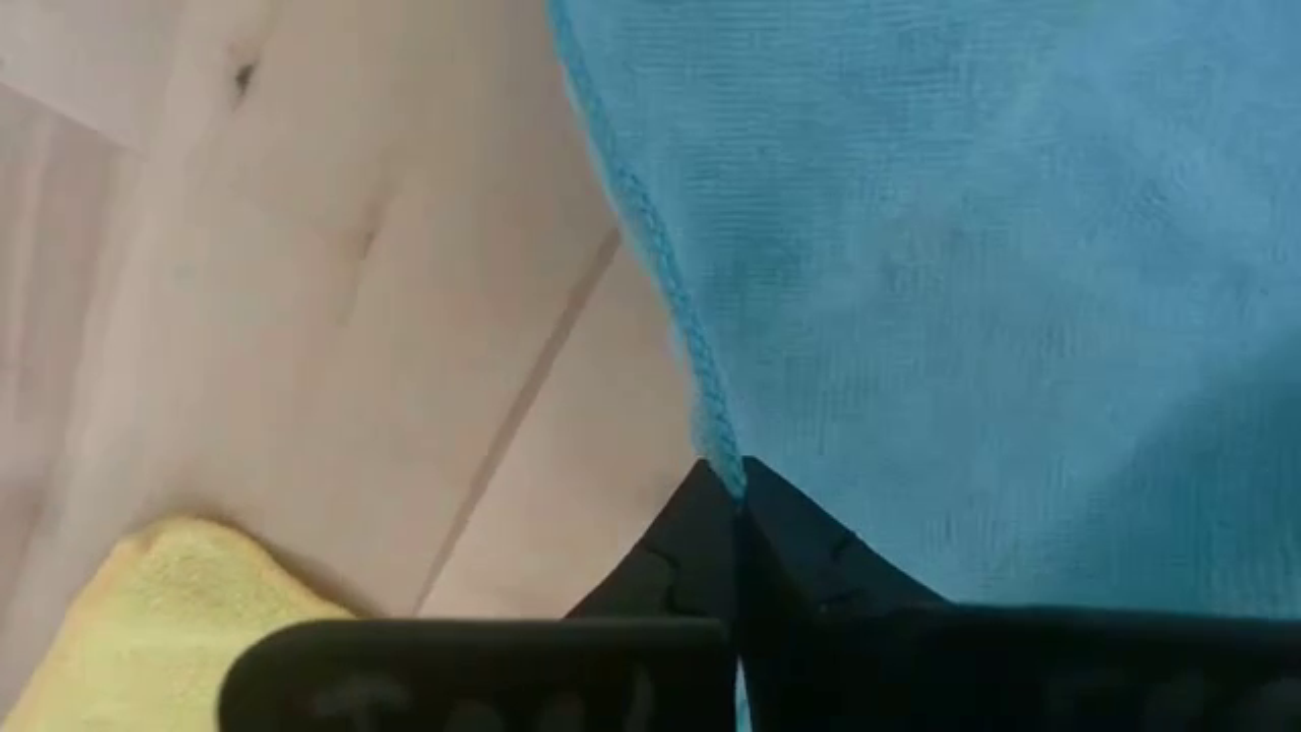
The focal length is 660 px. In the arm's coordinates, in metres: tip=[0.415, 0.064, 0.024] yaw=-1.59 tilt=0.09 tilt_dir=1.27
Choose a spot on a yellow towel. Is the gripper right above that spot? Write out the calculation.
Yellow towel: at (192, 592)
Spot straight below the gripper: (717, 418)
Offset right in the image ≈ -0.128 m
Offset up in the image ≈ -0.053 m
Image right, in the arm's axes = (cos(yaw), sin(yaw)) = (cos(-1.59), sin(-1.59)) = (-0.019, -1.000)
Image up, in the arm's axes = (-sin(yaw), cos(yaw)) = (1.000, -0.019)
Move = offset right * image right + offset up * image up = -0.128 * (-0.019, -1.000) + (-0.053) * (1.000, -0.019) = (-0.051, 0.129) m
Target = tip + move = (0.415, 0.064) + (-0.051, 0.129) = (0.364, 0.193) m
Distance to move = sqrt((-0.051)^2 + 0.129^2) = 0.139 m
Lined up (within 0.02 m)? 0.139 >= 0.02, so no
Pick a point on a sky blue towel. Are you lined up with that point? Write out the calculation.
Sky blue towel: at (956, 194)
Spot straight below the gripper: (717, 418)
Offset right in the image ≈ 0.041 m
Offset up in the image ≈ 0.045 m
Image right, in the arm's axes = (cos(yaw), sin(yaw)) = (cos(-1.59), sin(-1.59)) = (-0.019, -1.000)
Image up, in the arm's axes = (-sin(yaw), cos(yaw)) = (1.000, -0.019)
Move = offset right * image right + offset up * image up = 0.041 * (-0.019, -1.000) + 0.045 * (1.000, -0.019) = (0.044, -0.042) m
Target = tip + move = (0.415, 0.064) + (0.044, -0.042) = (0.459, 0.022) m
Distance to move = sqrt(0.044^2 + (-0.042)^2) = 0.061 m
Lined up (within 0.02 m)? 0.061 >= 0.02, so no
